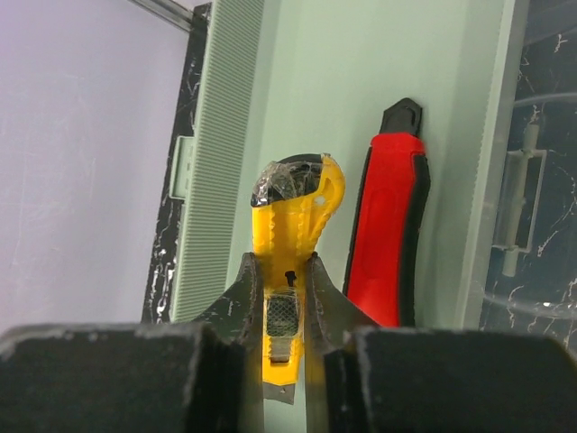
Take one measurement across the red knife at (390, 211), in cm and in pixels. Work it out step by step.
Actual size ≈ 3.2 cm
Endpoints: (356, 208), (422, 215)
Size in pixels = sqrt((422 - 356)^2 + (215 - 208)^2) = 66 px
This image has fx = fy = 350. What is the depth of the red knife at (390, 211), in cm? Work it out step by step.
Distance from the camera = focal length * actual size / size in pixels = 350 * 3.2 / 66 = 17.0 cm
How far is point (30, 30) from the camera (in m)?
0.524
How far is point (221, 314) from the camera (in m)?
0.086
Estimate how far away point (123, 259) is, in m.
0.712
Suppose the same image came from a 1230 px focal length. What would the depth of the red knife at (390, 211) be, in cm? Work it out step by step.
Distance from the camera = focal length * actual size / size in pixels = 1230 * 3.2 / 66 = 59.6 cm
